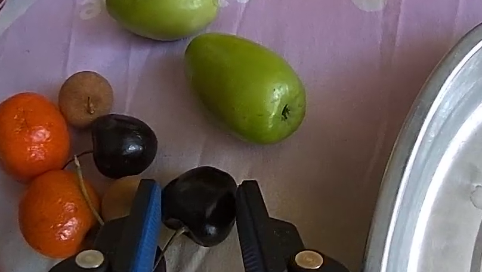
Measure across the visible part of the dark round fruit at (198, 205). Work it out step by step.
Real size ≈ 2.8 cm
Edges: (196, 242), (201, 166)
Apparent size = √((201 − 196)² + (242 − 166)²) = 76 px
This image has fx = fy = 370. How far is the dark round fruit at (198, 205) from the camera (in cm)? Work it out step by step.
Distance from the camera = focal length × real size / apparent size = 370 × 2.8 / 76 = 13.6 cm
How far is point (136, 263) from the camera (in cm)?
8.0
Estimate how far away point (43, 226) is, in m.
0.12
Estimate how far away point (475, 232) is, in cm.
11.3
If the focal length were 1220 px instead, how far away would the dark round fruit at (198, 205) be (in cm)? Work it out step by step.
Distance from the camera = focal length × real size / apparent size = 1220 × 2.8 / 76 = 44.9 cm
